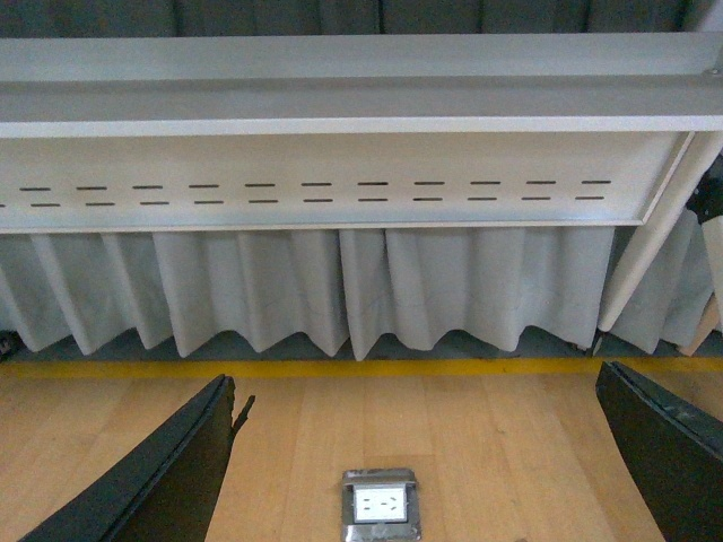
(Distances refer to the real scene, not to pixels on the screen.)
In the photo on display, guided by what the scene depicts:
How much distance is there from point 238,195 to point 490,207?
1.372 feet

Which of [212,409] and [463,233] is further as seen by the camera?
[463,233]

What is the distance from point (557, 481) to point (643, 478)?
29.30 inches

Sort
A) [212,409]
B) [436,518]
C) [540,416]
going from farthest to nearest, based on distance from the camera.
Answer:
1. [540,416]
2. [436,518]
3. [212,409]

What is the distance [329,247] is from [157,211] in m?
0.294

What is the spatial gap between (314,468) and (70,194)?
603mm

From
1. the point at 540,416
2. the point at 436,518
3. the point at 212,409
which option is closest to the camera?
the point at 212,409

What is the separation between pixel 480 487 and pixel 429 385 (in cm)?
22.2

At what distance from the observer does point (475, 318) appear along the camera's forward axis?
2.822 ft

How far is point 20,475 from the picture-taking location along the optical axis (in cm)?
75.1

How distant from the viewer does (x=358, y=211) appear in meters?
0.749

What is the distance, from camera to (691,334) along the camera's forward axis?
0.845 m

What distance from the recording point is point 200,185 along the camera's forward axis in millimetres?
719

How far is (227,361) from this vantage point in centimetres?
96.5

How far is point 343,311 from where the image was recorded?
88.6 cm

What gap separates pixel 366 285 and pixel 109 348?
0.621 meters

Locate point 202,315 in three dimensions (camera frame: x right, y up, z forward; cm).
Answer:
(-31.9, -7.8, 89.7)

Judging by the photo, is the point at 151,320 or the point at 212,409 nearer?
the point at 212,409

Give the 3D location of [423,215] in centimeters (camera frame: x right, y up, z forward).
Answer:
(10.3, 10.4, 76.5)

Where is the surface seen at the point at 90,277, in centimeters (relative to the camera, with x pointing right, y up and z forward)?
(-53.5, -0.2, 87.9)

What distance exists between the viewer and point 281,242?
83.9cm

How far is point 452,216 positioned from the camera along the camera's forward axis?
2.513 ft
